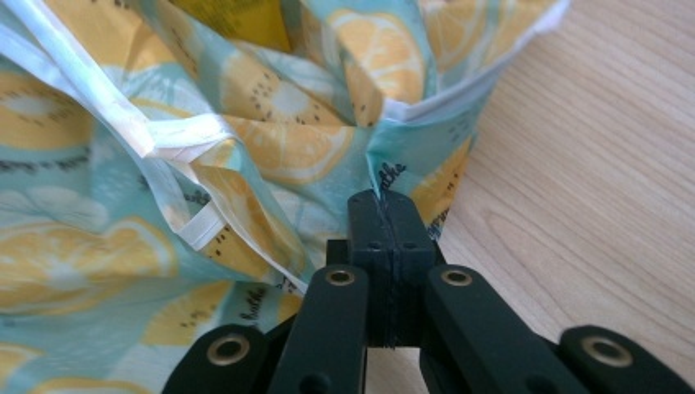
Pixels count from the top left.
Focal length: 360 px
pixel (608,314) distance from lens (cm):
11.7
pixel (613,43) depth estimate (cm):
15.8
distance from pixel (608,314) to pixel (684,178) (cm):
6.3
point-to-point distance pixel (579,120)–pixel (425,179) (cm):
8.3
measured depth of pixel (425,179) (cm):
11.1
